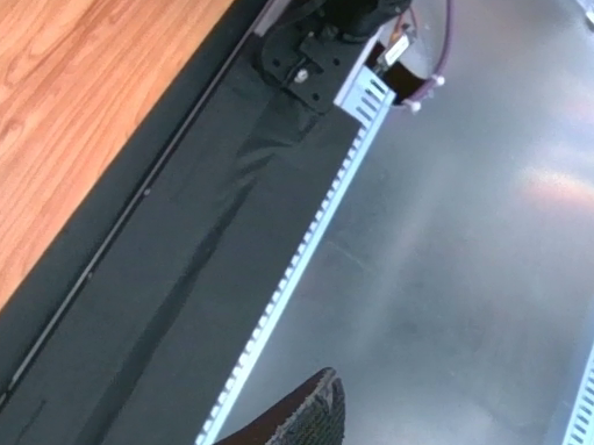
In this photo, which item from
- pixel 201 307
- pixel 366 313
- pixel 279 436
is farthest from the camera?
pixel 366 313

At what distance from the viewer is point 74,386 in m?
0.517

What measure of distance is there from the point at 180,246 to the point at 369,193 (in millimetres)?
170

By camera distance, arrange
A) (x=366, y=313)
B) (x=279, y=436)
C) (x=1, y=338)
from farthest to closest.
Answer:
(x=366, y=313) > (x=1, y=338) > (x=279, y=436)

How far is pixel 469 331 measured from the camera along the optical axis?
0.680 m

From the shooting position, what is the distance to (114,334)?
534 mm

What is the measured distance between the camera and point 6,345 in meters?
0.507

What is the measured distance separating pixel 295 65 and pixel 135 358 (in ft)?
0.839

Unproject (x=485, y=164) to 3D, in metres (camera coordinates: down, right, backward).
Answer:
(-0.058, 0.183, -0.726)

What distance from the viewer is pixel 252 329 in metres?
0.578

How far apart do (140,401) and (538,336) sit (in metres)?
0.392

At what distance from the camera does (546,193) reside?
2.511 feet

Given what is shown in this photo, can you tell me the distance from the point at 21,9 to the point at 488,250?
0.419m

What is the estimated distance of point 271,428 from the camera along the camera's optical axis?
0.111 meters

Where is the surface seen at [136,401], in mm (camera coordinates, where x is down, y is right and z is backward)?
(119, -103, -531)

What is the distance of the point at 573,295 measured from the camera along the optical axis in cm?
75.9

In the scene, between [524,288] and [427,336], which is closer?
[427,336]

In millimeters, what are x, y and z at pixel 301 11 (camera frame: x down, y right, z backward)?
(-168, 7, -631)

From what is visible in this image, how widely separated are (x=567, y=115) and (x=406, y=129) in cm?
23.2

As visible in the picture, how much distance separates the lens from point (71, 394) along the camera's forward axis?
20.28 inches

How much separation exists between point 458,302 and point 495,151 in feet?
0.536

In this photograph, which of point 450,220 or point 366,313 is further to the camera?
point 450,220

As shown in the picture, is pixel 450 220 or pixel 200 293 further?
pixel 450 220
